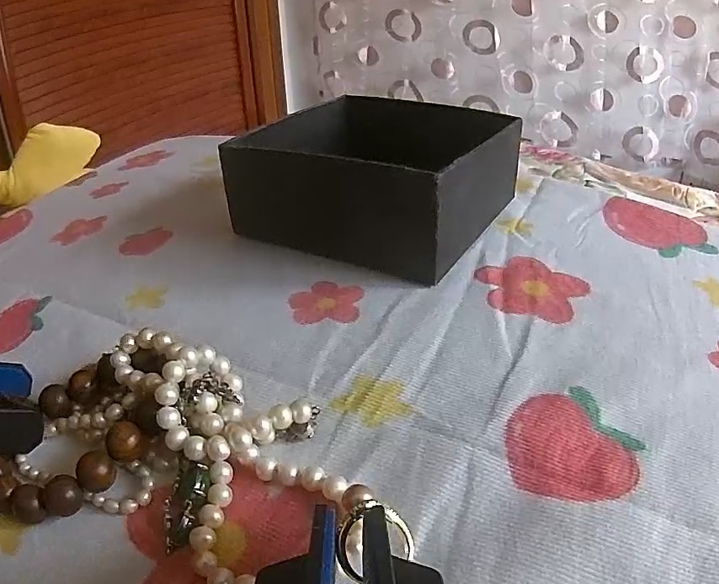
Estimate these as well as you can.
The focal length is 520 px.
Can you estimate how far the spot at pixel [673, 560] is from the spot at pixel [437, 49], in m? 2.138 m
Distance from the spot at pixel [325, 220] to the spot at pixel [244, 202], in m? 0.053 m
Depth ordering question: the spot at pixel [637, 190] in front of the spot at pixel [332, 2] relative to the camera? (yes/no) Yes
